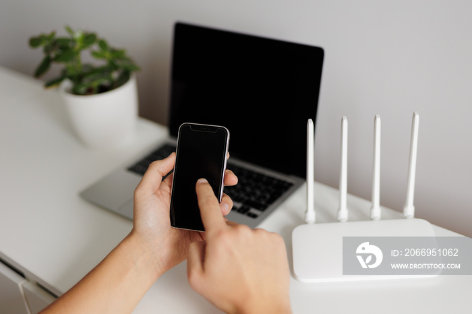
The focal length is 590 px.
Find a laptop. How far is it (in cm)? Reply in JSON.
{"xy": [238, 105], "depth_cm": 89.1}
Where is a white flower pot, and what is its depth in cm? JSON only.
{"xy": [103, 114], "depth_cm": 93.9}
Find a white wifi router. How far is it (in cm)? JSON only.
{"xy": [330, 235], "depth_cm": 77.8}
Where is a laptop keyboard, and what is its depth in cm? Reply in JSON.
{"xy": [240, 193], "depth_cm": 85.0}
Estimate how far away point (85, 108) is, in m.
0.92
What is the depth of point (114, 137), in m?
0.98
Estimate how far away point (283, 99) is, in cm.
84.7
